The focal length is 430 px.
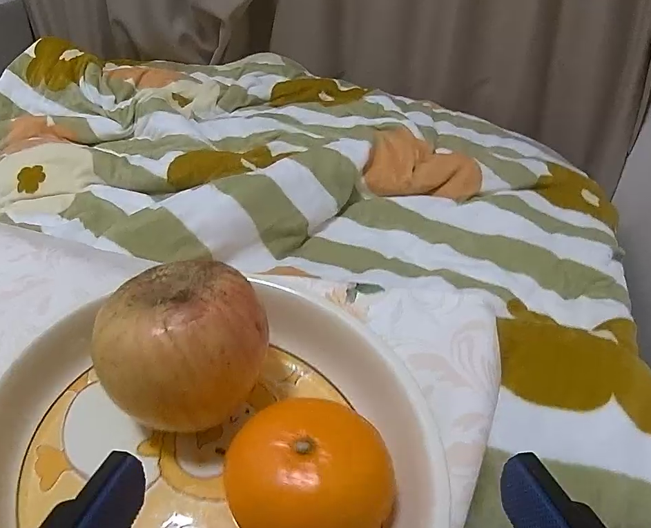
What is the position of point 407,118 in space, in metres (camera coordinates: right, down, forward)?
(0.182, -0.332, 0.907)

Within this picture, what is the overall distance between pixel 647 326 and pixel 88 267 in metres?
0.920

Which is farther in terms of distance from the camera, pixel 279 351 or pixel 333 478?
pixel 279 351

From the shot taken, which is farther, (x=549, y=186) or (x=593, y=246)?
(x=549, y=186)

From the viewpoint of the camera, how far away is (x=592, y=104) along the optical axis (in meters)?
0.995

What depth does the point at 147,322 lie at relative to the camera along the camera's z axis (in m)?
0.135

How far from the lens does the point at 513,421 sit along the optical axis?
307 mm

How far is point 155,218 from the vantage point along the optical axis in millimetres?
486

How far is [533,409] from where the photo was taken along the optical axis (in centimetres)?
30.9

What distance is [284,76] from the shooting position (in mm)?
1073

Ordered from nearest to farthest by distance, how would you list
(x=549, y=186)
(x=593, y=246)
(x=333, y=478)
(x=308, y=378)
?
(x=333, y=478)
(x=308, y=378)
(x=593, y=246)
(x=549, y=186)

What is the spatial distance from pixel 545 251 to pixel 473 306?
446 millimetres

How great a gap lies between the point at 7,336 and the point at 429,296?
25.8 cm

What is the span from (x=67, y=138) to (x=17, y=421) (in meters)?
0.865

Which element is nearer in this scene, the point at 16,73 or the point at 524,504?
the point at 524,504

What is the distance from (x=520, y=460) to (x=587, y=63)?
125.9 cm

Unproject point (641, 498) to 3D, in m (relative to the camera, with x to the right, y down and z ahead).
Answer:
(0.270, 0.180, 0.240)

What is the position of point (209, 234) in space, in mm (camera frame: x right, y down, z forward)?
(-140, -39, 501)

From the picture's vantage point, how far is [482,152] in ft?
2.657

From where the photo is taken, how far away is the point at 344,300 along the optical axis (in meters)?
0.248

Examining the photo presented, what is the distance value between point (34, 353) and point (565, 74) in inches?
51.75

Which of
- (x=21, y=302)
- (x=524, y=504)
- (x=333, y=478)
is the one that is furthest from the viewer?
(x=21, y=302)

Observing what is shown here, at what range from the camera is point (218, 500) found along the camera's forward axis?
0.475ft
